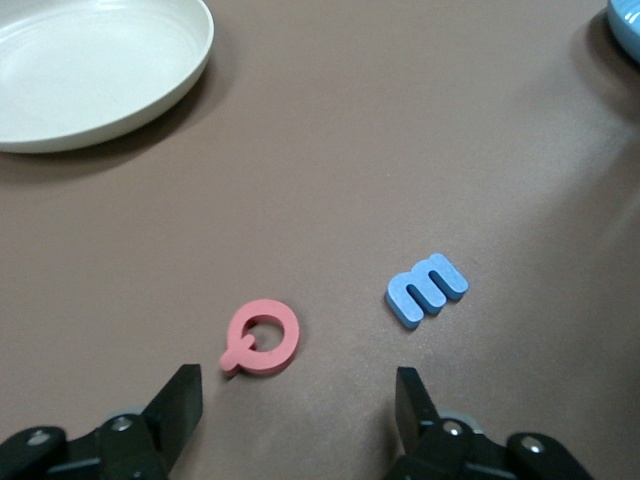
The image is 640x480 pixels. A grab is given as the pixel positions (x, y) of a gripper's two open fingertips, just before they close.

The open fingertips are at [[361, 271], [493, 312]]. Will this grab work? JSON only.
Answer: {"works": true}

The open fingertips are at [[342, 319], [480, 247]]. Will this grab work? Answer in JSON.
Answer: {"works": true}

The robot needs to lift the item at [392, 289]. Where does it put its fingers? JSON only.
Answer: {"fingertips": [[393, 257], [456, 330]]}

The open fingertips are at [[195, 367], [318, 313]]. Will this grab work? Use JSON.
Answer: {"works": true}

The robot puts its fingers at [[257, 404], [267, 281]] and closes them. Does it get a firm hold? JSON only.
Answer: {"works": true}

